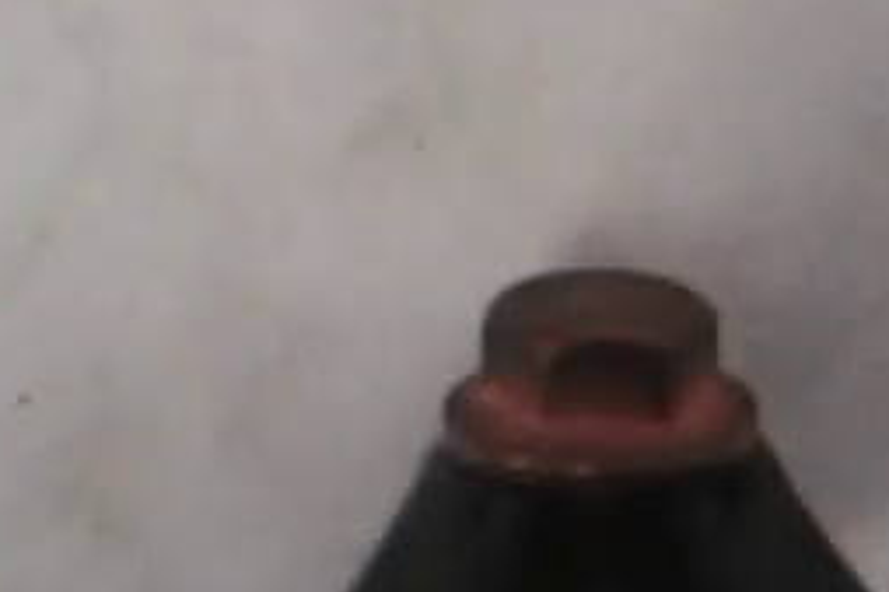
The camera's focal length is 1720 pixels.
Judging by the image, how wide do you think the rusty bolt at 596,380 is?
1.7 centimeters
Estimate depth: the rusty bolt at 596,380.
10.8 centimeters
